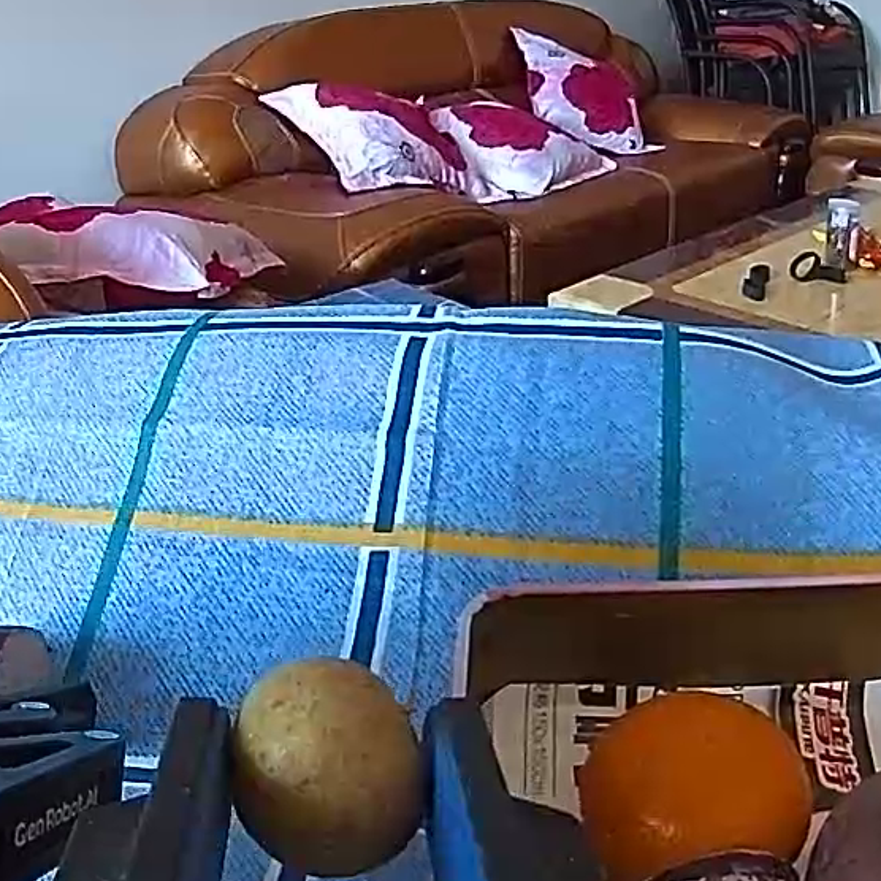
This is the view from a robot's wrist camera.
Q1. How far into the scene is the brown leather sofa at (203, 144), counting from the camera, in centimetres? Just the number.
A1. 224.4

